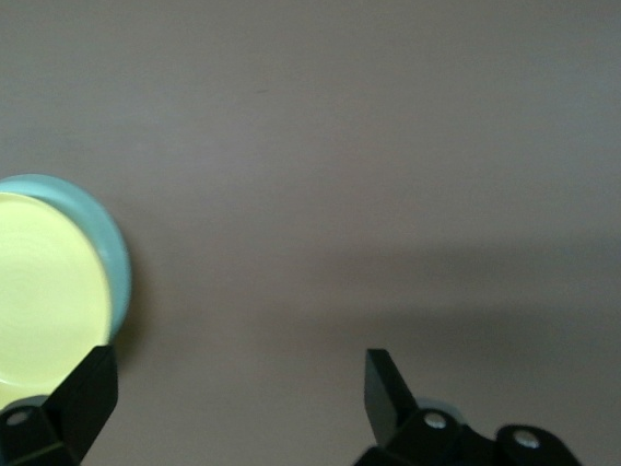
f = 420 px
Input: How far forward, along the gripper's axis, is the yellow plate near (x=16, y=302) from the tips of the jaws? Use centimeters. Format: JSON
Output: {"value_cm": 19.4}
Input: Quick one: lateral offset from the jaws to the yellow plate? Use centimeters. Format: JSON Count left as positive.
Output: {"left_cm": 20.8}
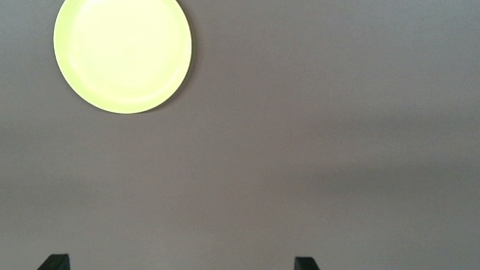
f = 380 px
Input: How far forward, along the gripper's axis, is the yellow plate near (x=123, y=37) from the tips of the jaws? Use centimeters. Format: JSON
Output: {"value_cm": 37.4}
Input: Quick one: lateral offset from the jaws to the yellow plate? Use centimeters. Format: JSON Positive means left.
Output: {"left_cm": 10.6}
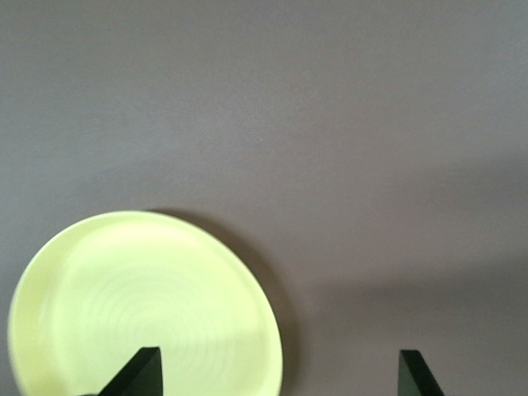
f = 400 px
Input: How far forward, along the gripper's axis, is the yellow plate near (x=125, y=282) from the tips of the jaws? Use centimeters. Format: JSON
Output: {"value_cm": 10.4}
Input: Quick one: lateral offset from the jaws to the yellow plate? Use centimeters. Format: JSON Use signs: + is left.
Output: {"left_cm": 11.2}
